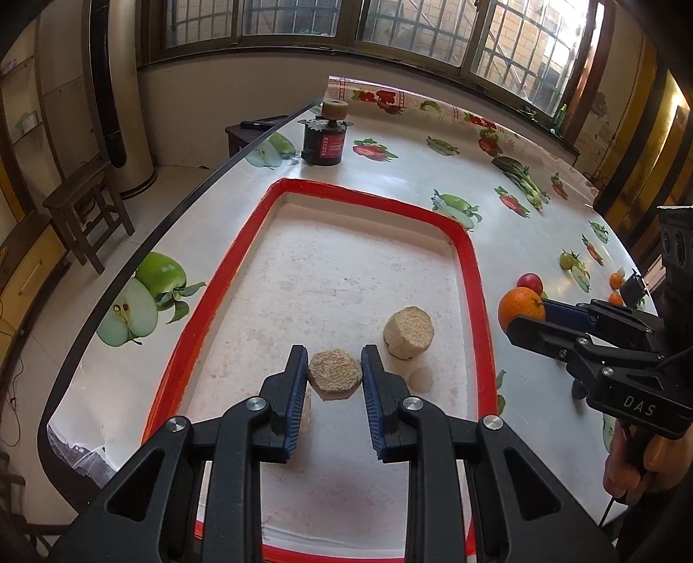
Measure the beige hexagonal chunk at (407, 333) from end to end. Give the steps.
Real span ≈ 3.5 cm
Endpoints: (387, 344), (431, 321)
Span in the image = √((431 - 387)² + (344 - 321)²) = 50 px
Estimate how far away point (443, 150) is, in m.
0.470
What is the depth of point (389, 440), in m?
0.070
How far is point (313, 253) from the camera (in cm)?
23.8
